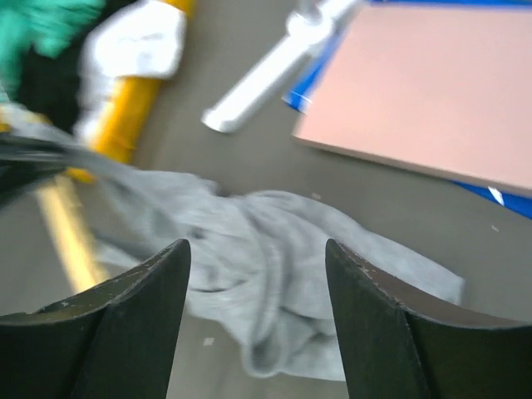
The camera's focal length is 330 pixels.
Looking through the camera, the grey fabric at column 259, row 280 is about 257mm away.
